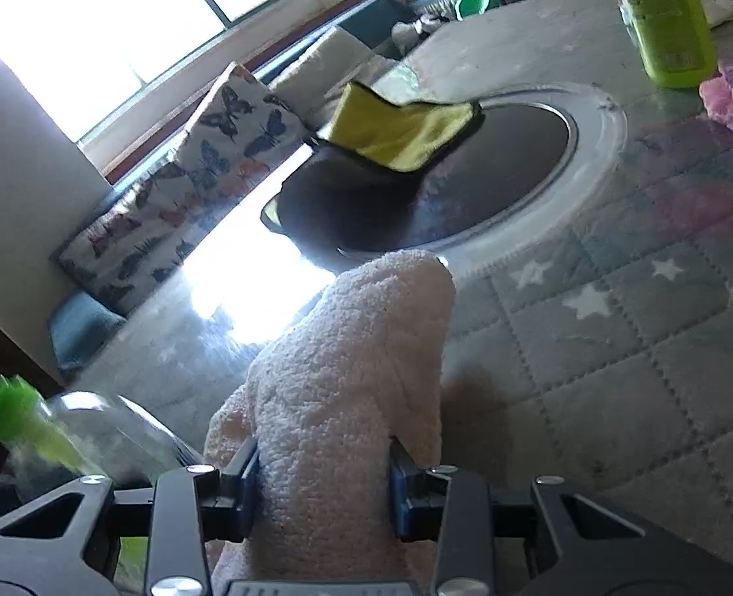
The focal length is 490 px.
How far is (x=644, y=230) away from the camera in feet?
0.871

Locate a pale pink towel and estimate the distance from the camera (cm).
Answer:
(358, 361), 13.7 cm

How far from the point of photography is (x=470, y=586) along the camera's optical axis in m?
0.057

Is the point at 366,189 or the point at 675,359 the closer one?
the point at 675,359

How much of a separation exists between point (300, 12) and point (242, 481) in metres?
3.464

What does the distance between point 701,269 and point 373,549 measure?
9.03 inches

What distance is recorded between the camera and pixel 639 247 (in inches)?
10.14

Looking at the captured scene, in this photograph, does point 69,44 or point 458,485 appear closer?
point 458,485

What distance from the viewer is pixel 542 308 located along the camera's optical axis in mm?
270

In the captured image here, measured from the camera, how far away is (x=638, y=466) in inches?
6.63

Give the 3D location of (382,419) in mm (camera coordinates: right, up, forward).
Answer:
(5, -32, 126)

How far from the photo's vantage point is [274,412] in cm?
12.4

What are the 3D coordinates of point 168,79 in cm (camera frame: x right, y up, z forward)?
(-113.8, 132.3, 251.1)

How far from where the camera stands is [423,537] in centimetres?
9.1

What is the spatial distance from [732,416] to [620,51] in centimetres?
51.3

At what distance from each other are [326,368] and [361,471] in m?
0.035

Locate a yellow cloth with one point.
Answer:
[399, 132]

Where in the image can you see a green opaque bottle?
[663,13]

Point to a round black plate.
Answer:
(429, 187)

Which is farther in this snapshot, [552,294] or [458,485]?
[552,294]

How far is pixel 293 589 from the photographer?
0.055m
